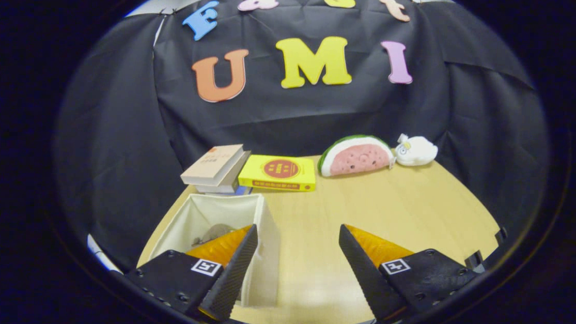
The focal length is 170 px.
<question>How far does the pale wooden table seen at (411,209) lie from the point of view of this shot? Measure in mm.</question>
<answer>378mm.</answer>
<question>Give me the depth of the point at (377,231). Measure in mm.</question>
<answer>347mm.</answer>
<question>So how far away from us is the point at (307,205) in this picture? Measure in mm.</question>
<answer>493mm.</answer>
<question>Determine whether the point at (288,231) is positioned at a distance of less than 900mm from the camera.</question>
<answer>Yes.</answer>
<question>distance the point at (377,231) and the pale wooden table seen at (411,209)
Measure in mm.</question>
<answer>152mm.</answer>
<question>Which is nearer in depth, the point at (318,165) or the point at (210,183)?</question>
<answer>The point at (210,183).</answer>
<question>what depth is the point at (414,145) at
Measure in mm.</question>
<answer>538mm.</answer>
<question>what's the real distance the point at (208,168) to the point at (414,145)
Measure in mm.</question>
<answer>807mm.</answer>
